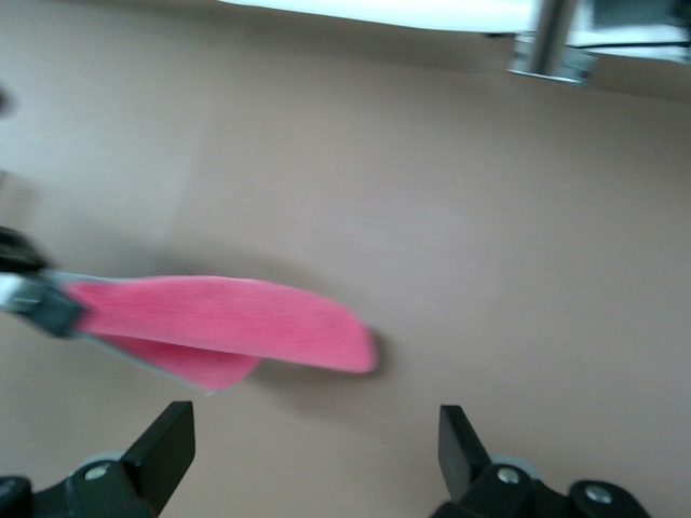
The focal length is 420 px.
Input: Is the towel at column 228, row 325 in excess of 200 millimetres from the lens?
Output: yes
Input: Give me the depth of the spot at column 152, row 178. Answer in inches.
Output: The depth is 25.3 inches.
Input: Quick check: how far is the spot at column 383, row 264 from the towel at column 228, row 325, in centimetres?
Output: Estimated: 20.7 centimetres.
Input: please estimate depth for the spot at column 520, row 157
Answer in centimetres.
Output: Approximately 49.0 centimetres.
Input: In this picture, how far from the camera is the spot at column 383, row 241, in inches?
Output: The camera is 20.5 inches from the spot at column 383, row 241.
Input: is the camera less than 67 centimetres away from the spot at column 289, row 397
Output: yes
